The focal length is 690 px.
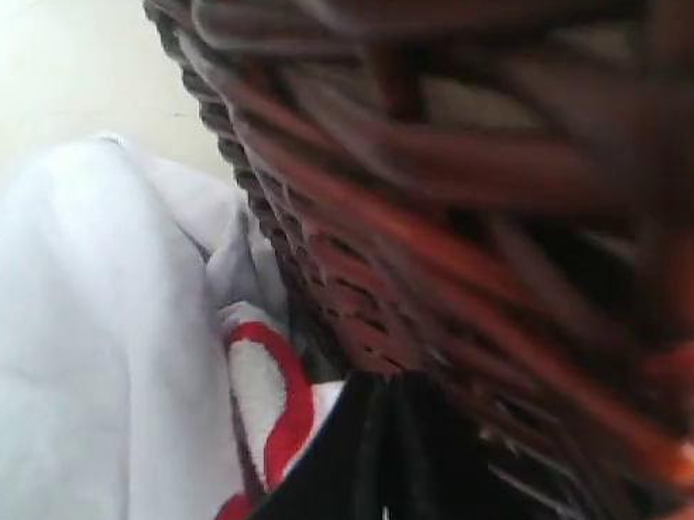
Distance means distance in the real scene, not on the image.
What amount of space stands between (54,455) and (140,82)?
1.068ft

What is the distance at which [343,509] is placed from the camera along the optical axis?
7.7 cm

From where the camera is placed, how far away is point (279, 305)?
335 millimetres

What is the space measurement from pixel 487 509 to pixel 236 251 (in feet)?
0.973

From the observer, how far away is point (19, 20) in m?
0.709

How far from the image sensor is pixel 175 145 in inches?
18.95

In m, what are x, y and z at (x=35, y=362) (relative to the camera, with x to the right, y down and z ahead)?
(-0.156, 0.051, 0.365)

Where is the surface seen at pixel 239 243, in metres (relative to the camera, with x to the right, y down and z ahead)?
(-0.056, -0.009, 0.367)

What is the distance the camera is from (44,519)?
0.306 metres

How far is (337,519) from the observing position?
75 millimetres

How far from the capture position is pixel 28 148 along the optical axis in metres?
0.531

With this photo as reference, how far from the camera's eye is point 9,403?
1.158ft

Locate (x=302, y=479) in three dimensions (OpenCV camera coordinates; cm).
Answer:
(-0.5, 2.6, 8.3)

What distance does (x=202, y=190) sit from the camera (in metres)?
0.417
